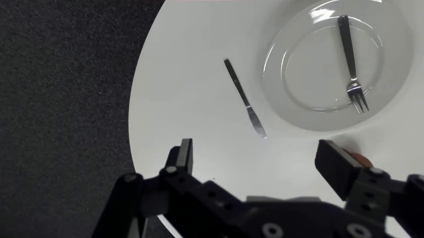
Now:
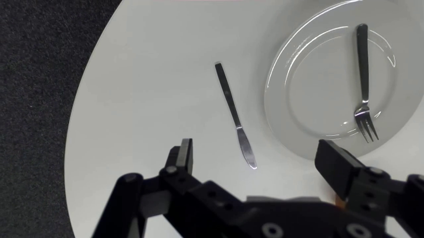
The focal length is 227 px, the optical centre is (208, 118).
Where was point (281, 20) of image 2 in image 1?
[273, 21]
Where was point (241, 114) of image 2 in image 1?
[249, 95]
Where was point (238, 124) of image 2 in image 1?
[247, 104]
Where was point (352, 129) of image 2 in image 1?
[347, 102]
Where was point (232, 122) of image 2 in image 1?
[242, 102]
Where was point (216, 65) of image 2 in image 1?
[225, 61]
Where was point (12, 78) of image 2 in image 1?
[84, 71]
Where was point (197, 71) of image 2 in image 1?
[211, 67]
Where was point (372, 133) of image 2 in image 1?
[363, 105]
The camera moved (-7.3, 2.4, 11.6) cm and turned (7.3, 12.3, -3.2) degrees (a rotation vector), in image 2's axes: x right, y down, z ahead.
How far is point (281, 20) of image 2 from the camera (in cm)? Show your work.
Match in image 1: (273, 21)
Lens distortion: small
Corrected for the turn = (273, 21) rotated by (-7.3, -12.3, 3.2) degrees = (225, 59)
Parallax in x = 225 - 281 = -56 px
Pixels from centre = 225 - 208 = 17 px
Depth = (focal length * move right - pixels from centre * move ahead) / parallax = (227 * (-7.3) - 17 * 11.6) / (-56) = (-1657.1 - 197.2) / (-56) = -1854.3 / (-56) = 33.1 cm
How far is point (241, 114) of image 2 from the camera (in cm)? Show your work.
Match in image 1: (249, 95)
Lens distortion: small
Corrected for the turn = (249, 95) rotated by (-7.3, -12.3, 3.2) degrees = (200, 125)
Parallax in x = 200 - 241 = -41 px
Pixels from centre = 200 - 208 = -8 px
Depth = (focal length * move right - pixels from centre * move ahead) / parallax = (227 * (-7.3) - (-8) * 11.6) / (-41) = (-1657.1 - (-92.8)) / (-41) = -1564.3 / (-41) = 38.2 cm
